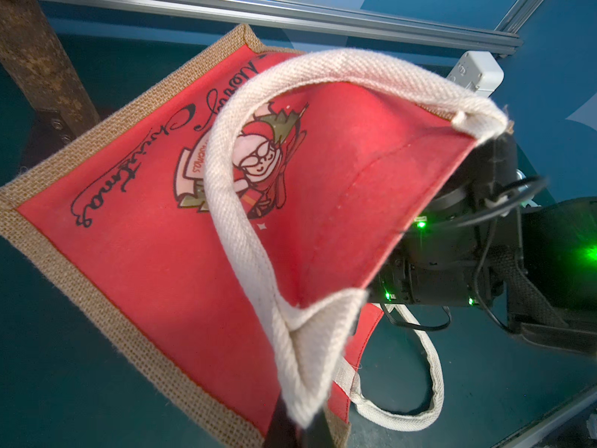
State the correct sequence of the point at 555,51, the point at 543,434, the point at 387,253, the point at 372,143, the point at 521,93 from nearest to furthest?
the point at 387,253, the point at 372,143, the point at 543,434, the point at 555,51, the point at 521,93

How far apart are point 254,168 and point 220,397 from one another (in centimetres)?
10.8

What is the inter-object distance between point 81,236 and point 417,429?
1.246 ft

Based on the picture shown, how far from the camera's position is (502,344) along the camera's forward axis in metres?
0.373

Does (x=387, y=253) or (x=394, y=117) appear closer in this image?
(x=387, y=253)

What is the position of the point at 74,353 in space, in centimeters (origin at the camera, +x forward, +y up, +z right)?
(24.4, -12.1, -22.4)

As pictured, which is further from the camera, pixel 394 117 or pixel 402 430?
pixel 402 430

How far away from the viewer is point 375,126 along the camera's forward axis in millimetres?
110

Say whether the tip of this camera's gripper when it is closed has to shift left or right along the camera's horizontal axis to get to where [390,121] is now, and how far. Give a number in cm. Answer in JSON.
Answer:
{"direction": "right", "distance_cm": 4.0}

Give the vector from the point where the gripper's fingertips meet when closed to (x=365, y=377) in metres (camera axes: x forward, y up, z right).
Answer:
(0.210, -0.123, 0.083)

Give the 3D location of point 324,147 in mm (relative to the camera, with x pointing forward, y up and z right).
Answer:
(117, 33, 12)

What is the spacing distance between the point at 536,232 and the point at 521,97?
698mm

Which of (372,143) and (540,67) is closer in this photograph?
(372,143)

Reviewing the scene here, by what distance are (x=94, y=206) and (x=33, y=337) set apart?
19.4 centimetres

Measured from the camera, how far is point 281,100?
15.0 centimetres

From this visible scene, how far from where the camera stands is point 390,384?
12.12 inches

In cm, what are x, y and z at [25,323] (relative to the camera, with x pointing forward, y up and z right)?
(24.5, -9.2, -27.3)

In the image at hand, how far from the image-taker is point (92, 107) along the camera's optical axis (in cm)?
29.6

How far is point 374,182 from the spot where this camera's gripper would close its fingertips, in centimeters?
7.5

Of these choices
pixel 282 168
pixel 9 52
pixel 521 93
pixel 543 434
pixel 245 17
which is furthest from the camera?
pixel 521 93

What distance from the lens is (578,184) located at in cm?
53.3

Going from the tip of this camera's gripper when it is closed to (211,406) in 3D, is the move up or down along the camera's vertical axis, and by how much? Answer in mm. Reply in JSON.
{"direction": "down", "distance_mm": 21}

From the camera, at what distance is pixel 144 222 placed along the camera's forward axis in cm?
15.2

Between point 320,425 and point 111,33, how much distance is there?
0.582m

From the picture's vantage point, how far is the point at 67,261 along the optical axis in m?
0.141

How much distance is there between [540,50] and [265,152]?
77.3 cm

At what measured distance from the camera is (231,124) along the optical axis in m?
0.142
